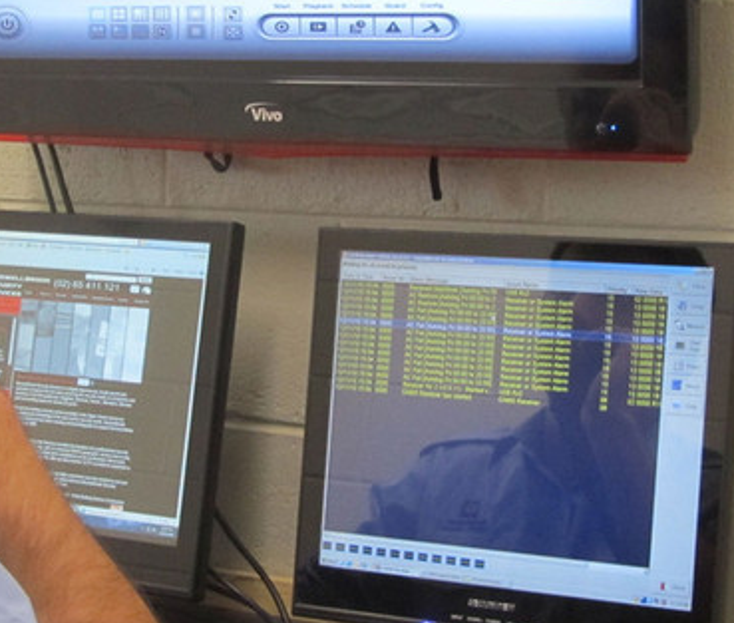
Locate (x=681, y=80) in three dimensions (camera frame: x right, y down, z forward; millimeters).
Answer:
(299, -220, 1602)

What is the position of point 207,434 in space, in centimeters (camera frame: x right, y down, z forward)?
(-17, 13, 174)

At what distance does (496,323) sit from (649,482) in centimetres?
21

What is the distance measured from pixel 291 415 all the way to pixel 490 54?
477 mm

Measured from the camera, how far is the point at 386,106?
5.66ft

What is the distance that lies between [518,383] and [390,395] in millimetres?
135

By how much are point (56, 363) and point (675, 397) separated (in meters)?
0.68

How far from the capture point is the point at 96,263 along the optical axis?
1806mm

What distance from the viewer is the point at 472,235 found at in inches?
64.6

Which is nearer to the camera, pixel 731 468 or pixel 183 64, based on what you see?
pixel 731 468

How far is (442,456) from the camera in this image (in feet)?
5.36

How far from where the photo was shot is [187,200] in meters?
1.94

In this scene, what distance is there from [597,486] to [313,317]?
350 mm

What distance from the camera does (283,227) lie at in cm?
189

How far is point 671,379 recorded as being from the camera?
1.55 metres

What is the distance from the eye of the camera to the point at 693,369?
5.07 feet

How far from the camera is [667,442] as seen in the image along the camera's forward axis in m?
1.54

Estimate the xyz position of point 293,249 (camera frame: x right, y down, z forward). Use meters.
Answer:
(-0.08, -0.07, 1.89)

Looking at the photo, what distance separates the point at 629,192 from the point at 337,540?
1.53ft
